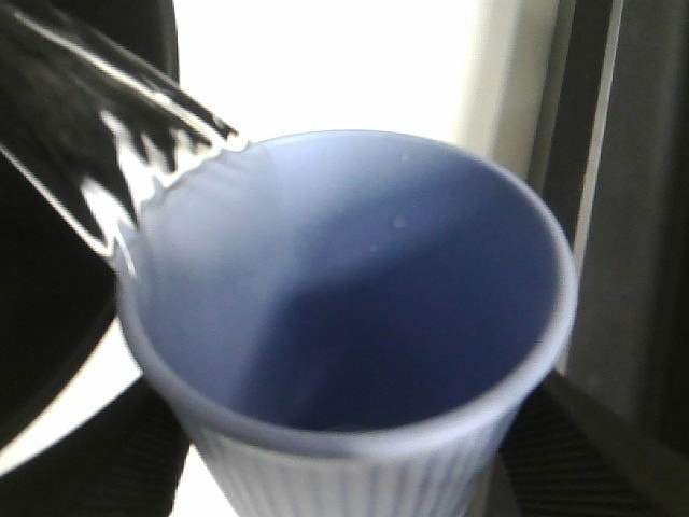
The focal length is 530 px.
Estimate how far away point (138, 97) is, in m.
0.158
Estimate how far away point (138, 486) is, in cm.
8.6
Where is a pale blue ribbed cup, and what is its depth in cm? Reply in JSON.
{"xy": [355, 324], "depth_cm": 14.5}
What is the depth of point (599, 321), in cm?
32.3
